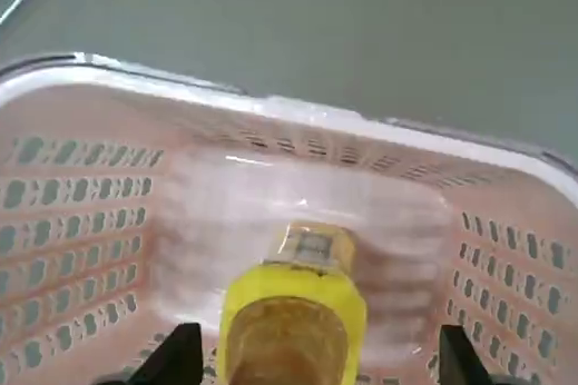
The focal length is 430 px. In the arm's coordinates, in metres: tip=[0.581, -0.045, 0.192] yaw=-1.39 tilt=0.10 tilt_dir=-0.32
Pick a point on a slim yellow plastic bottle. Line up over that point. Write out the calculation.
Slim yellow plastic bottle: pixel (293, 323)
Going straight down, the gripper lands at: (323, 332)
Offset right in the image ≈ -0.011 m
Offset up in the image ≈ 0.003 m
Image right, in the arm's axes = (cos(yaw), sin(yaw)) = (cos(-1.39), sin(-1.39)) = (0.180, -0.984)
Image up, in the arm's axes = (-sin(yaw), cos(yaw)) = (0.984, 0.180)
Move = offset right × image right + offset up × image up = -0.011 × (0.180, -0.984) + 0.003 × (0.984, 0.180) = (0.001, 0.011) m
Target = tip + move = (0.581, -0.045) + (0.001, 0.011) = (0.582, -0.034) m
Length of the move = √(0.001² + 0.011²) = 0.011 m
Already lined up (within 0.02 m)? 0.011 < 0.02, so yes
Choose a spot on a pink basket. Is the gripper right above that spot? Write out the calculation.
Pink basket: pixel (95, 136)
Going straight down, the gripper lands at: (323, 332)
Offset right in the image ≈ -0.124 m
Offset up in the image ≈ 0.079 m
Image right, in the arm's axes = (cos(yaw), sin(yaw)) = (cos(-1.39), sin(-1.39)) = (0.180, -0.984)
Image up, in the arm's axes = (-sin(yaw), cos(yaw)) = (0.984, 0.180)
Move = offset right × image right + offset up × image up = -0.124 × (0.180, -0.984) + 0.079 × (0.984, 0.180) = (0.055, 0.136) m
Target = tip + move = (0.581, -0.045) + (0.055, 0.136) = (0.636, 0.091) m
Length of the move = √(0.055² + 0.136²) = 0.147 m
Lined up (within 0.02 m)? 0.147 ≥ 0.02, so no
